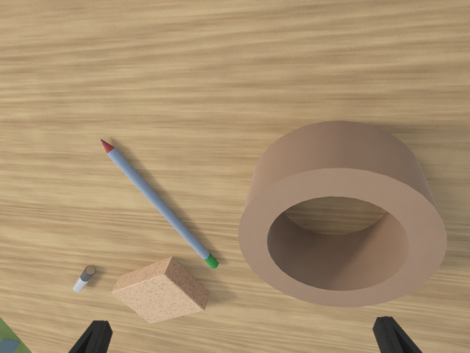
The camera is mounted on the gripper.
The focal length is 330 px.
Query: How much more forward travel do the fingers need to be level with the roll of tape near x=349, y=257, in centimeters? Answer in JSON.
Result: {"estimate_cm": 8.5}
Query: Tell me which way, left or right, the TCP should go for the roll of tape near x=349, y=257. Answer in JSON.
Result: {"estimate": "right"}
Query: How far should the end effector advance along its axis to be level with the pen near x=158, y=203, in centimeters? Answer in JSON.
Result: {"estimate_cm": 12.9}
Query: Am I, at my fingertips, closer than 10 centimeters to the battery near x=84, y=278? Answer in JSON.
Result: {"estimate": false}
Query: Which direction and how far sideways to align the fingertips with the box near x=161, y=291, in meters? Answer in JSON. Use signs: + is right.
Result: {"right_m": -0.069}
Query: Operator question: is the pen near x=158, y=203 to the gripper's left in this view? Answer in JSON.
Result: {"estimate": true}
